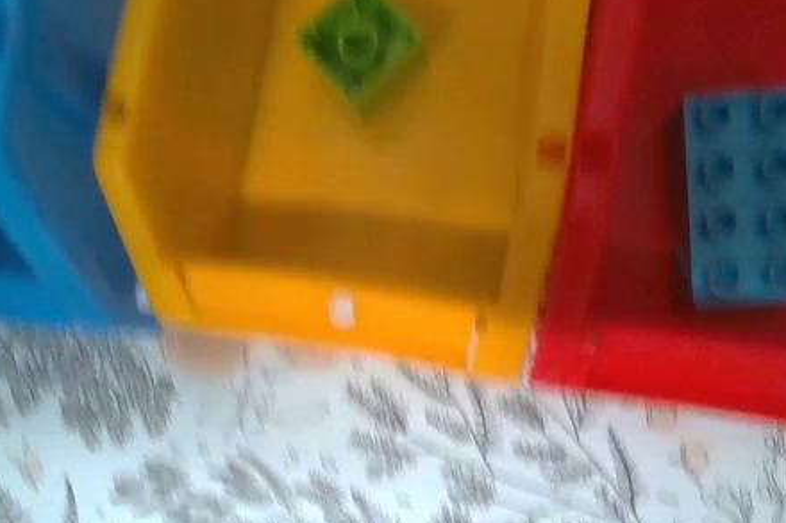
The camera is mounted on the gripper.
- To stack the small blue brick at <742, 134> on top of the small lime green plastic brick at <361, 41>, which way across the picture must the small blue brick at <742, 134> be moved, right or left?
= left
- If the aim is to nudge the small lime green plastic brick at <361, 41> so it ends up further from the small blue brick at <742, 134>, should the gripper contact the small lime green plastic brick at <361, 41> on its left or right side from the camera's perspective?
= right
